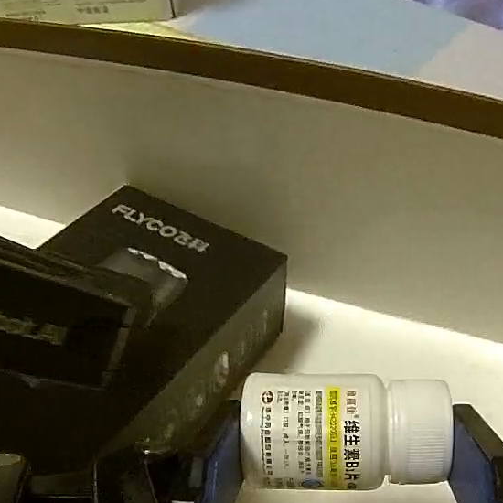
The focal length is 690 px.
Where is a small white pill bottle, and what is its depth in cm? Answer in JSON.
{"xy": [309, 429], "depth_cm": 12.7}
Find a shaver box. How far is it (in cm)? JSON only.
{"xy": [222, 284], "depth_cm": 22.9}
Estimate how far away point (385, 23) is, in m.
0.426
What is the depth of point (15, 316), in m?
0.111
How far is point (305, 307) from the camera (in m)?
0.281
